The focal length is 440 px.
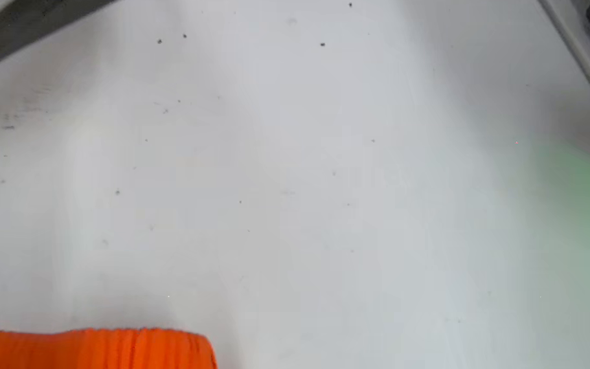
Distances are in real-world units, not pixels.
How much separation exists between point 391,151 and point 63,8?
13.7cm

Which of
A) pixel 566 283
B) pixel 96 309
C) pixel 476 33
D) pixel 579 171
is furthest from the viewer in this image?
pixel 476 33

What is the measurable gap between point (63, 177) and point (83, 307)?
5.8 cm

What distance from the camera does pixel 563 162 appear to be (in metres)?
0.202

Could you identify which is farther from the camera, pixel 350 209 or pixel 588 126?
pixel 588 126

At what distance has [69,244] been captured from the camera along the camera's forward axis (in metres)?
0.163

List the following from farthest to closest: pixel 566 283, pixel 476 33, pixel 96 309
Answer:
pixel 476 33 → pixel 566 283 → pixel 96 309

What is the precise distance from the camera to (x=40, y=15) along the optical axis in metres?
0.112

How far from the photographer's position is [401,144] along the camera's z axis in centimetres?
20.0

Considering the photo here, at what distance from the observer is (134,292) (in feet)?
0.518

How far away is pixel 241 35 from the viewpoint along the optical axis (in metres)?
0.224

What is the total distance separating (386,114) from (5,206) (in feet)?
0.564

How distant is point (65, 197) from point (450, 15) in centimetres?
19.7

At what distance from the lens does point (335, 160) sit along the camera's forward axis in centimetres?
19.3

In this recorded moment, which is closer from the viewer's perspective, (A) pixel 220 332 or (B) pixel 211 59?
(A) pixel 220 332

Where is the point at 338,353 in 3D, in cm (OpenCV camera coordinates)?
(1.3, 5.4, 15.7)

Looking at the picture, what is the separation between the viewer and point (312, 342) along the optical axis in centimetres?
15.8

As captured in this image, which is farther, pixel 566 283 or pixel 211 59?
pixel 211 59

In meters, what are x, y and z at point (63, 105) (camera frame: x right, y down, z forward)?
(-0.114, -0.037, 0.196)

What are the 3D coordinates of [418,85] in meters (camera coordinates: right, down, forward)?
(0.050, -0.040, 0.216)

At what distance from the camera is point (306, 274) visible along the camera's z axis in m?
0.169

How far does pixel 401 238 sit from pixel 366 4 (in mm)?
119

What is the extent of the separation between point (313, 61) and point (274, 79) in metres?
0.021
